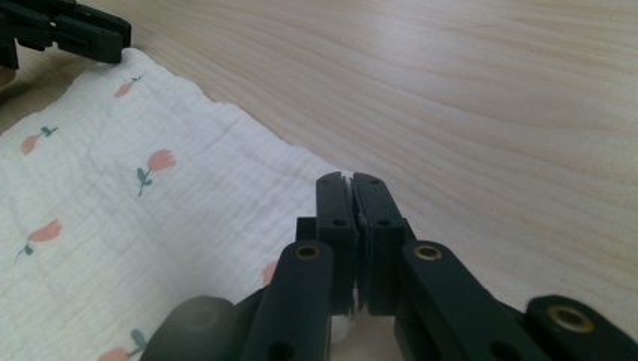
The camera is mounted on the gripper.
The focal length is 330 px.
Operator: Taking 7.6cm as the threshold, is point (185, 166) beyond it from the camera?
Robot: Yes.
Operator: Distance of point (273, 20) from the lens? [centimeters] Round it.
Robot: ~23cm.
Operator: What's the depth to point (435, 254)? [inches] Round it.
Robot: ~3in.
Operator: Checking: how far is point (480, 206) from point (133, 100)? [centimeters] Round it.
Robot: ~22cm.
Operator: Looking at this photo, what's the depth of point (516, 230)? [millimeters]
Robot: ~116mm.
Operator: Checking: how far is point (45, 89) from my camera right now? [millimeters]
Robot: ~274mm.
